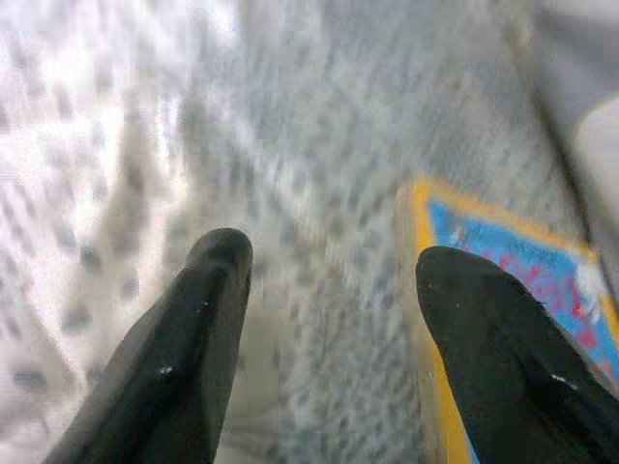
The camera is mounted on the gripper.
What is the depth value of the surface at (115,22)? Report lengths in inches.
Looking through the camera, the surface at (115,22) is about 6.1 inches away.
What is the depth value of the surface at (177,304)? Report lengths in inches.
Looking through the camera, the surface at (177,304) is about 2.6 inches away.
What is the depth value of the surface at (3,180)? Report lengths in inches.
Looking through the camera, the surface at (3,180) is about 4.4 inches away.
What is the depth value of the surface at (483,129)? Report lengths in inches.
Looking through the camera, the surface at (483,129) is about 9.6 inches away.
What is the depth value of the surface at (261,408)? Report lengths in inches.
Looking through the camera, the surface at (261,408) is about 4.4 inches away.
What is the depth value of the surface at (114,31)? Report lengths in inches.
Looking through the camera, the surface at (114,31) is about 6.0 inches away.
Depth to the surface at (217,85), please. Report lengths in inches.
The range from the camera to the surface at (217,85) is 6.4 inches.
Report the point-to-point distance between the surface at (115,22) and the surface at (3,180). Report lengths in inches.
distance from the surface at (115,22) to the surface at (3,180) is roughly 3.3 inches
